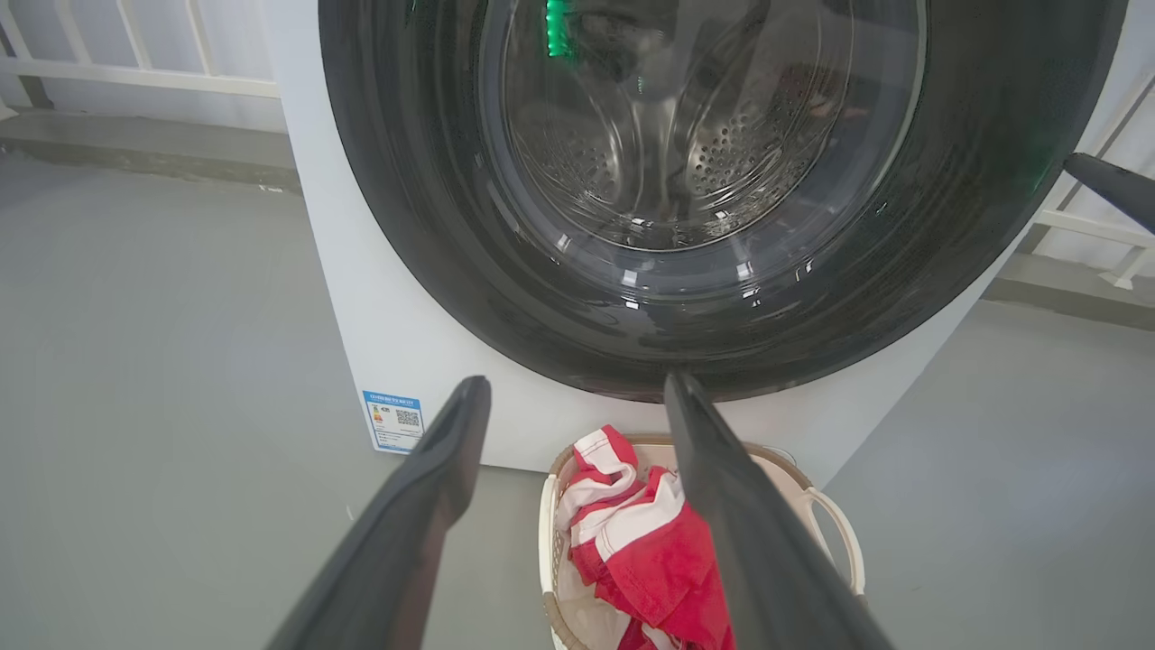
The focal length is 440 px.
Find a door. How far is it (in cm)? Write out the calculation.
Location: (406, 180)
Opposite edges: (367, 201), (1042, 201)
Size in pixels = 1042 - 367 = 675 px
Real size: about 46.7 cm
Distance from the camera = focal length * real size / size in pixels = 440 * 46.7 / 675 = 30.4 cm
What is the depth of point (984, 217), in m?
0.292
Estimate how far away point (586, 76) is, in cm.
33.3
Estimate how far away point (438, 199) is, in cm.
33.5
